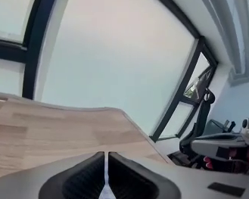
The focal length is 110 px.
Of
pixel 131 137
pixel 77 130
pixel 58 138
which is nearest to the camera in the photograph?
pixel 58 138

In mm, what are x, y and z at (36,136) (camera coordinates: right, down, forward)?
(-259, 115, 274)

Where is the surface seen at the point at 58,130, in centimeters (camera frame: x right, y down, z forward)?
(-22.1, 10.8, 34.1)

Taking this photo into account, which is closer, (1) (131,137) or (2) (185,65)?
(1) (131,137)

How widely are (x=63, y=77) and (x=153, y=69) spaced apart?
90.3cm

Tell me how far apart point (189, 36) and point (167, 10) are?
518 millimetres

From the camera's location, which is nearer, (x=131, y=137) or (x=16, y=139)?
(x=16, y=139)

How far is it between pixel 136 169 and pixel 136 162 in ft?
0.036

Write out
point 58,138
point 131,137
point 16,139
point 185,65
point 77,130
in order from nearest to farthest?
point 16,139
point 58,138
point 77,130
point 131,137
point 185,65

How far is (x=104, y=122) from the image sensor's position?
0.523 m

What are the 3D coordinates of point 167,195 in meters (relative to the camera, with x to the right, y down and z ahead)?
(0.022, 0.046, 0.046)

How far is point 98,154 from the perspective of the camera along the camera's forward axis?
0.100 metres

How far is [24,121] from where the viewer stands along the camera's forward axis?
0.964ft

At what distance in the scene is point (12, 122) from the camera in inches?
10.28

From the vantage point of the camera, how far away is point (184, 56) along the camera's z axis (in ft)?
4.628

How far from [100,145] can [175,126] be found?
2.104 meters

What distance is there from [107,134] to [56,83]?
61.7 cm

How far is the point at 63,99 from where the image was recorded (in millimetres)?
857

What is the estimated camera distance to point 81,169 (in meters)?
0.072

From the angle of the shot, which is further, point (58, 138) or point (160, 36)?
point (160, 36)

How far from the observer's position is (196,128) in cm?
129.8

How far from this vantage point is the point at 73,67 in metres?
0.792

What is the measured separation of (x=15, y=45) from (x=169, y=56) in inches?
56.86
